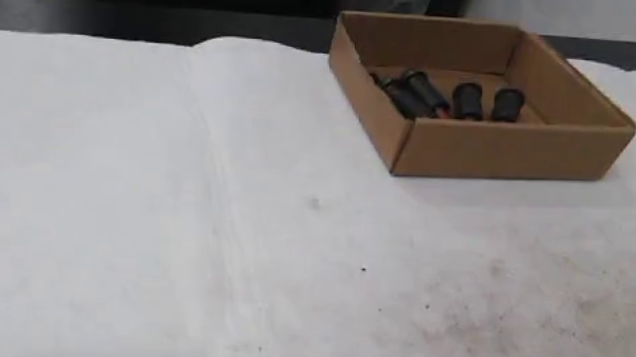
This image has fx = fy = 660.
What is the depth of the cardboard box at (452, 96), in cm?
42.6
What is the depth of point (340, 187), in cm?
38.8
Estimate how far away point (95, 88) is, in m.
0.430
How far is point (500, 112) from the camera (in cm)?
45.7
